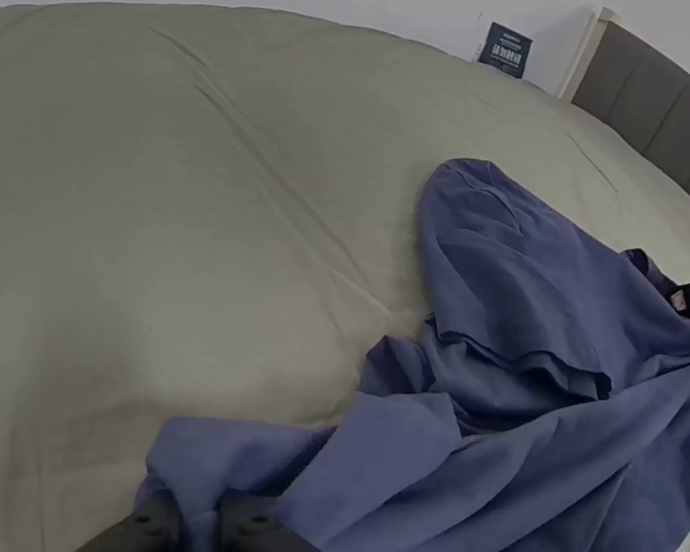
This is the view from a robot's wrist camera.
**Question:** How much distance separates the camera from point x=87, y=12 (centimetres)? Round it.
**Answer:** 55 centimetres

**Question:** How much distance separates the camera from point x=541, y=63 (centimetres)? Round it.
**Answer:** 123 centimetres

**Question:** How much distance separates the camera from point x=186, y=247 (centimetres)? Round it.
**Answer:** 24 centimetres

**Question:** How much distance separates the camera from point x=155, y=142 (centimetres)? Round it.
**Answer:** 31 centimetres

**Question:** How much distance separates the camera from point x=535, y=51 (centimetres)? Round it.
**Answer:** 119 centimetres

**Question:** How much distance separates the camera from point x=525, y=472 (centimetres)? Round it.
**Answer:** 20 centimetres

